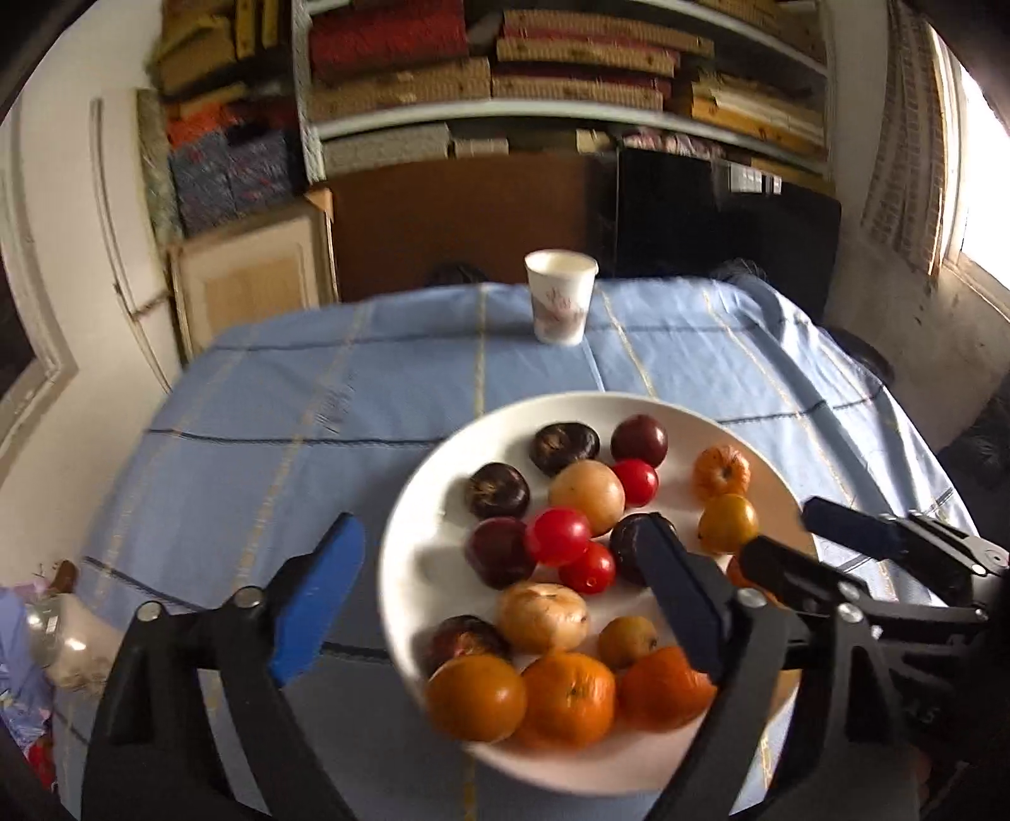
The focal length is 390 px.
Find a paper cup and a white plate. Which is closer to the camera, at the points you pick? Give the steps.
Paper cup: pixel (562, 278), depth ≈ 34.9 cm
White plate: pixel (426, 577), depth ≈ 19.6 cm
Comparison: 19.6 < 34.9
Closer to the camera: white plate
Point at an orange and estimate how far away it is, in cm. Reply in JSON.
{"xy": [569, 691], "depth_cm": 12.3}
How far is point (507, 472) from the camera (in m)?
0.23
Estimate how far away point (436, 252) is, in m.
1.11
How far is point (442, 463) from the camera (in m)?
0.24
